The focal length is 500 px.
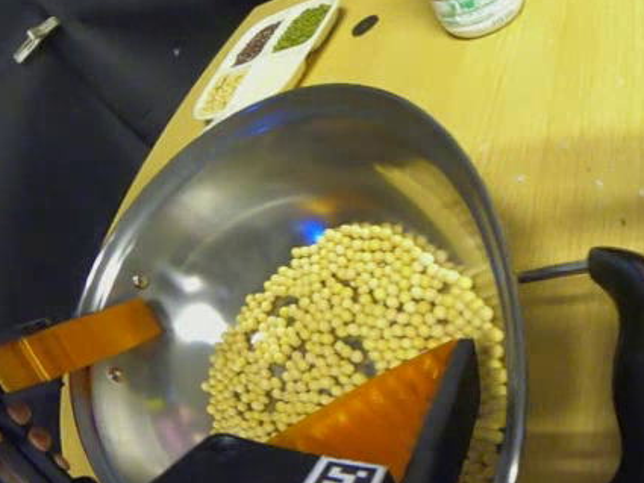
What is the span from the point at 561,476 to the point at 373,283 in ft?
0.401

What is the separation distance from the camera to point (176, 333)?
0.885 ft

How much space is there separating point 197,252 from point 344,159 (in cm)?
11.2

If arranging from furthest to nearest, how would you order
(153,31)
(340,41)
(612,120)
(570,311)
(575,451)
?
(153,31)
(340,41)
(612,120)
(570,311)
(575,451)

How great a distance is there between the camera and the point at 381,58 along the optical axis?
357mm

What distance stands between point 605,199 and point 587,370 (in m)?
0.087

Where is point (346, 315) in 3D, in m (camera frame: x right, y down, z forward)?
(0.009, 0.039, 0.229)

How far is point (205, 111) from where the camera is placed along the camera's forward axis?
0.472 metres

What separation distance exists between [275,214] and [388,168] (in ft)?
0.273

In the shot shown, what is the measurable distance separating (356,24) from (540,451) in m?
0.409

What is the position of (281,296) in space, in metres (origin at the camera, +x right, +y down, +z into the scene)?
(-0.024, 0.033, 0.261)

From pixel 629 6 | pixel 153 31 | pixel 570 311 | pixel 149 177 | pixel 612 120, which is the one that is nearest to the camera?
pixel 570 311

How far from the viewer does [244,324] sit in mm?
266

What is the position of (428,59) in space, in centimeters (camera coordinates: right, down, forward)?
(7.0, -14.5, 31.7)

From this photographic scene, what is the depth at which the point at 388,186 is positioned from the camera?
21.6cm

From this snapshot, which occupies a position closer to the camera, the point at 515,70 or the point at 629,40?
the point at 629,40

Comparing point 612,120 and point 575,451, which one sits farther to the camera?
point 612,120

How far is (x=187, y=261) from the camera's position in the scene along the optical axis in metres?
0.278

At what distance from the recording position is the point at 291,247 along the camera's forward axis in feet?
0.868

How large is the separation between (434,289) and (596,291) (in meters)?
0.066

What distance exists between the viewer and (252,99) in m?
0.412

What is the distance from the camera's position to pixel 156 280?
0.271m
